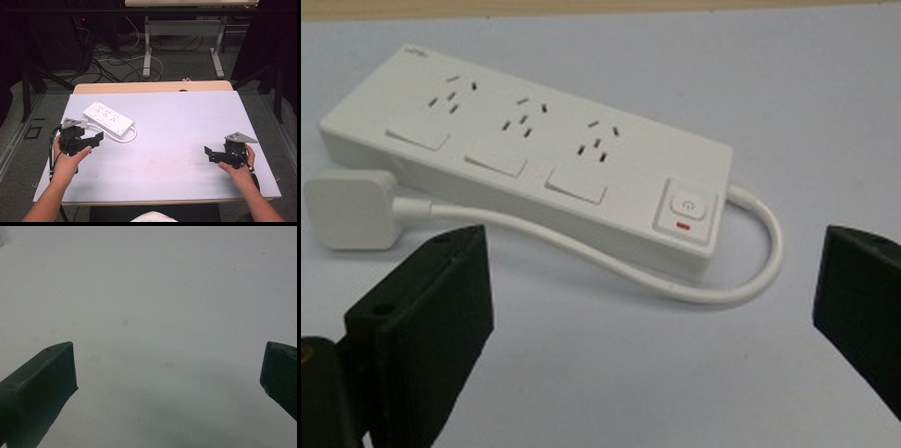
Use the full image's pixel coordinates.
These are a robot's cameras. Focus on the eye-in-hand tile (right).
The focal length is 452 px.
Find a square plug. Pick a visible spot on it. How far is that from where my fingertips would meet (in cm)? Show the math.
Where the fingertips would meet: pixel (663, 278), depth ≈ 11.4 cm
Square plug: pixel (351, 210), depth ≈ 20.1 cm
Ahead = object depth − fingertip depth = 20.1 − 11.4 = 8.7 cm
Right of the fingertips ≈ -13.2 cm
Down from the fingertips ≈ -2.5 cm
Straight-line distance = √(ahead² + right² + down²) = √(8.7² + (-13.2)² + (-2.5)²) = 16.0 cm
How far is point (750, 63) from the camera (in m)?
0.364
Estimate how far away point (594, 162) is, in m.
0.241
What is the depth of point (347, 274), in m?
0.209
